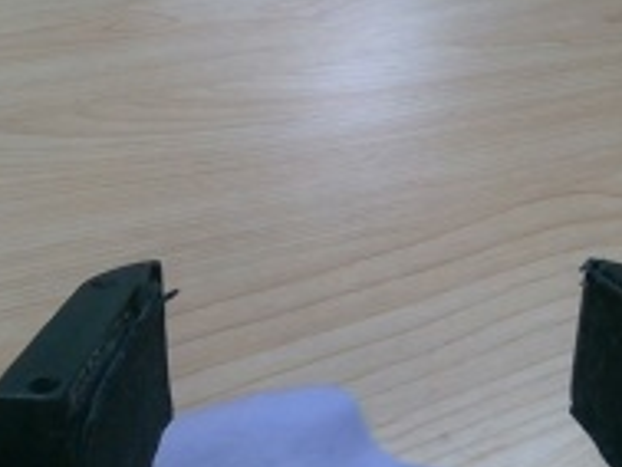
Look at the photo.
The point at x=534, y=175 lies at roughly 28.1 centimeters from the camera.
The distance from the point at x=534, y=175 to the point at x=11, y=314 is 19.6 centimeters.
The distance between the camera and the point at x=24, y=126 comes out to 26.6 centimeters.
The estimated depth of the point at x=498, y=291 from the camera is 24.1 centimeters.
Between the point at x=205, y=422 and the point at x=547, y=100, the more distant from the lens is the point at x=547, y=100.
